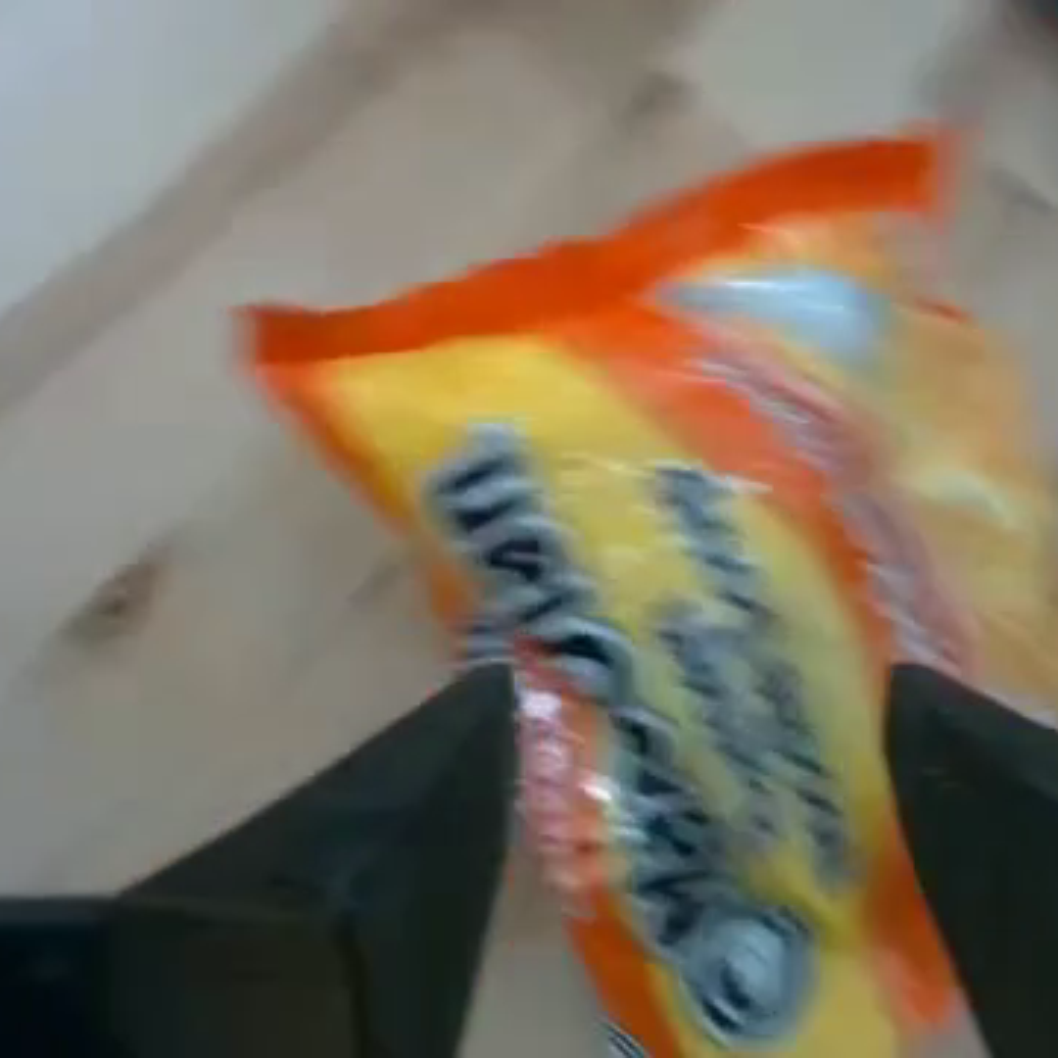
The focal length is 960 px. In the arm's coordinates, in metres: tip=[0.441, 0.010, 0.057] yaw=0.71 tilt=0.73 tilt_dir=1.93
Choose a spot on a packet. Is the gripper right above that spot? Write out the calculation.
Packet: pixel (695, 648)
Where the gripper would land: (688, 711)
Error right in the image ≈ 0.000 m
Error up in the image ≈ 0.008 m
Image right, in the arm's axes = (cos(yaw), sin(yaw)) = (cos(0.71), sin(0.71)) = (0.758, 0.652)
Image up, in the arm's axes = (-sin(yaw), cos(yaw)) = (-0.652, 0.758)
Move = error right × image right + error up × image up = 0.000 × (0.758, 0.652) + 0.008 × (-0.652, 0.758) = (-0.005, 0.006) m
Target = tip + move = (0.441, 0.010) + (-0.005, 0.006) = (0.436, 0.016) m
Length of the move = √((-0.005)² + 0.006²) = 0.008 m
Lined up (within 0.02 m)? 0.008 < 0.02, so yes
